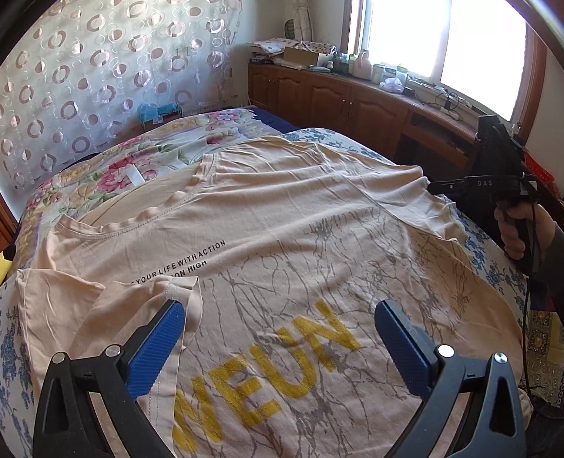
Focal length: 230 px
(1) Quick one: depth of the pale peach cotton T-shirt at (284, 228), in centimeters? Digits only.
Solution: 20.6
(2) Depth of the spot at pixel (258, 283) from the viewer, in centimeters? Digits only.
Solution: 16.8
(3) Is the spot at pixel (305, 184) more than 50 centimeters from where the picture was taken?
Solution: no
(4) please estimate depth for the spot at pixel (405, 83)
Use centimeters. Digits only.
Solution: 109.9
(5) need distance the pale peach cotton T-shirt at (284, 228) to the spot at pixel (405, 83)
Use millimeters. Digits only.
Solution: 1530
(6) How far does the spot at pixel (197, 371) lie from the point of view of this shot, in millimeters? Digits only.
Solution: 118
